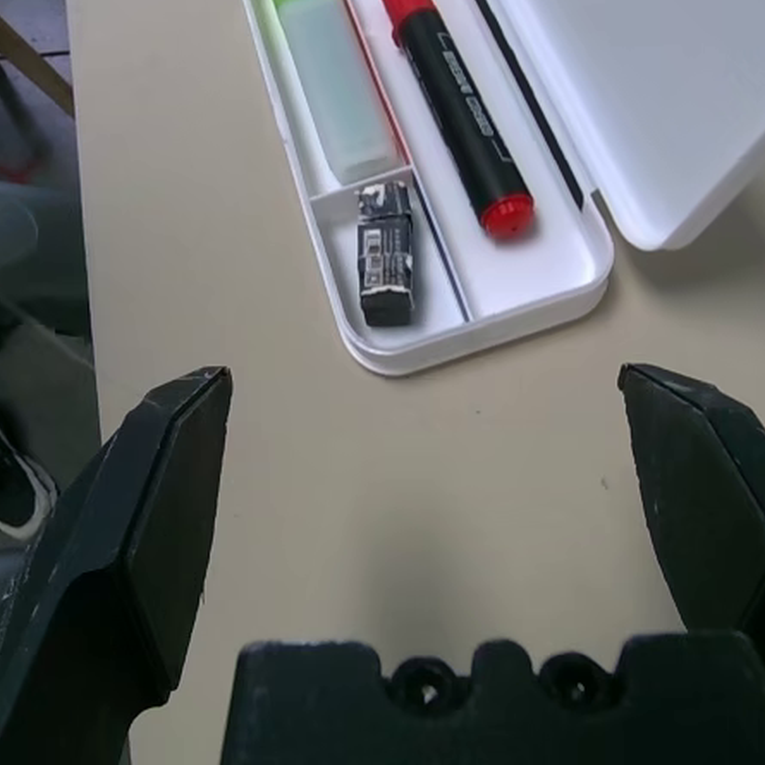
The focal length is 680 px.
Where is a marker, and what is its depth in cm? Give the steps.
Pixel: (494, 184)
Endpoints: (431, 111), (477, 88)
Size in the image = sqrt((477 - 431)^2 + (111 - 88)^2) = 51 px
Actual size ≈ 1.7 cm
Distance from the camera = focal length * actual size / size in the image = 680 * 1.7 / 51 = 22.7 cm
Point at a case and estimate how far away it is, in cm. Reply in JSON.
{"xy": [647, 69], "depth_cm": 18.7}
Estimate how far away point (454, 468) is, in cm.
19.4
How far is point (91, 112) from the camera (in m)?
0.270
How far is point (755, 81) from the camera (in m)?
0.152
